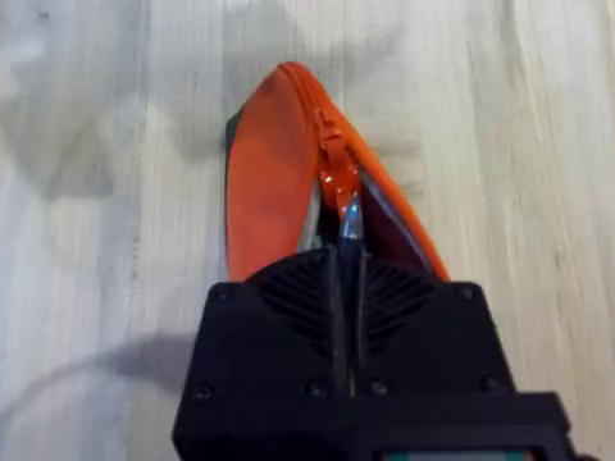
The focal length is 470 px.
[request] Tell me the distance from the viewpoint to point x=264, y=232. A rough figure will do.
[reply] I'd say 22 centimeters.
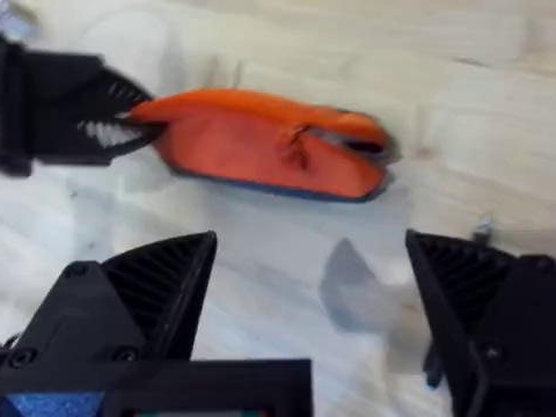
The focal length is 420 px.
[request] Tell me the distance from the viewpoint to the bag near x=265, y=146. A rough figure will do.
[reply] I'd say 34 centimeters.
